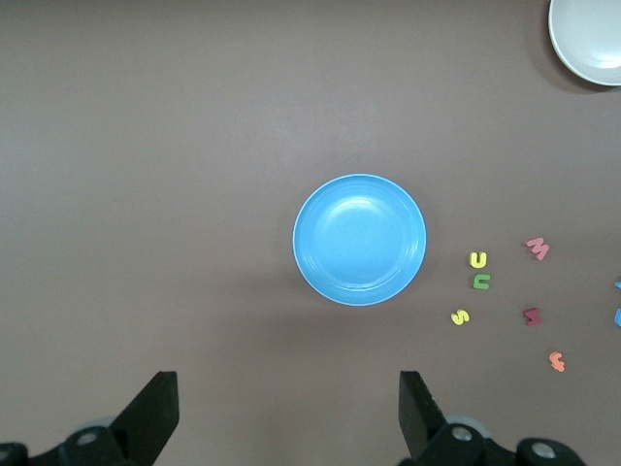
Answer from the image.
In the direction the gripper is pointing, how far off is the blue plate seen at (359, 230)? Approx. 16.4 in.
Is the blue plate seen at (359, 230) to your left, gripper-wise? No.
